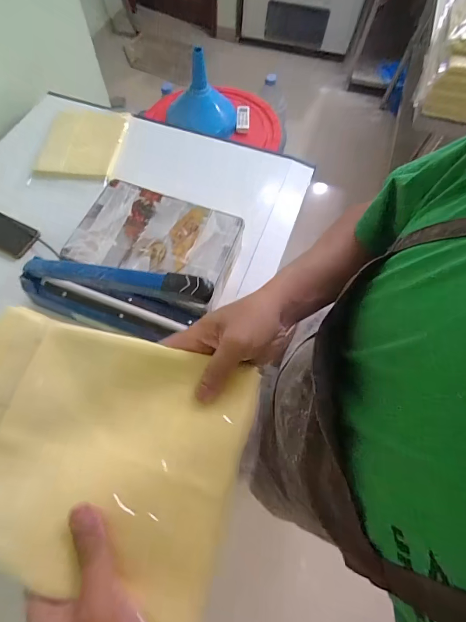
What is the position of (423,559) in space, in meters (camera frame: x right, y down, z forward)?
(0.100, 0.132, 0.205)

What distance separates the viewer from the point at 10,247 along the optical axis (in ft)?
2.171

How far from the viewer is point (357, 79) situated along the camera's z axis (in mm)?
2237

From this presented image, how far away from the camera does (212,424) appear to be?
0.955 ft

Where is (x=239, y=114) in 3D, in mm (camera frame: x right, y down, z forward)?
(22, -838, 1316)

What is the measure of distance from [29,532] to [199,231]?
505mm

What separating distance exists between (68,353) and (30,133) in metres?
0.778

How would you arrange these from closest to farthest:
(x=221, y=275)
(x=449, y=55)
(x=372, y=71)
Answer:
1. (x=221, y=275)
2. (x=449, y=55)
3. (x=372, y=71)

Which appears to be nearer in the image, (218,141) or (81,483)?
(81,483)

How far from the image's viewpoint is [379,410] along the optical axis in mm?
249

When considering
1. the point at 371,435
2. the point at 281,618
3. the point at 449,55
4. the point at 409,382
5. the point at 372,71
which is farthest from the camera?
the point at 372,71

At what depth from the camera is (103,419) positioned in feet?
0.994

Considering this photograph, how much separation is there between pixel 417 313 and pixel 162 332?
1.298 ft

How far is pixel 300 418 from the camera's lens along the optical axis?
41.3cm

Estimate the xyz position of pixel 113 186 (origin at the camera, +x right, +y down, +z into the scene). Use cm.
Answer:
(-25.5, -26.3, 64.3)

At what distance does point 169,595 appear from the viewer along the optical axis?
0.822 feet

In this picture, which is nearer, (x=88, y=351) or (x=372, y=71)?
(x=88, y=351)

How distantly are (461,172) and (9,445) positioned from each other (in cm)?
45.4

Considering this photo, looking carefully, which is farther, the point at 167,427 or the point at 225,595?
the point at 225,595

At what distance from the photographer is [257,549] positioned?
47.7 centimetres

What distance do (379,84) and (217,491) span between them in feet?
9.142

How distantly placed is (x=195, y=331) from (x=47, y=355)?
0.167 metres

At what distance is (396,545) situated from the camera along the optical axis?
22.2 centimetres
